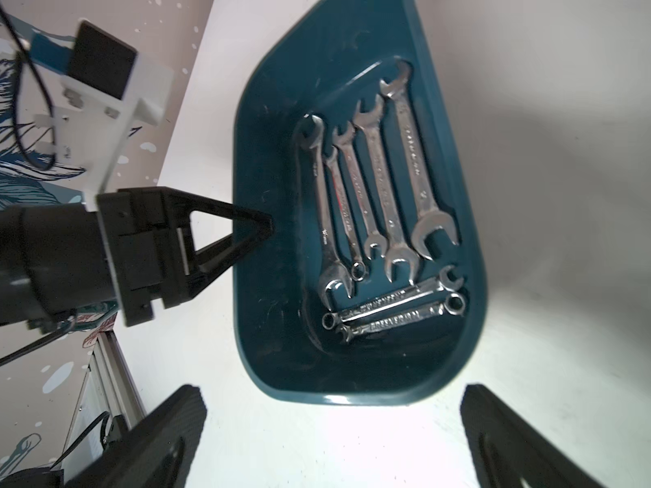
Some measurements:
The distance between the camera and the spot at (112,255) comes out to 14.7 cm.
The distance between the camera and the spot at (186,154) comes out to 44.8 cm.
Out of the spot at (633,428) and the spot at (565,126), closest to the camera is the spot at (633,428).
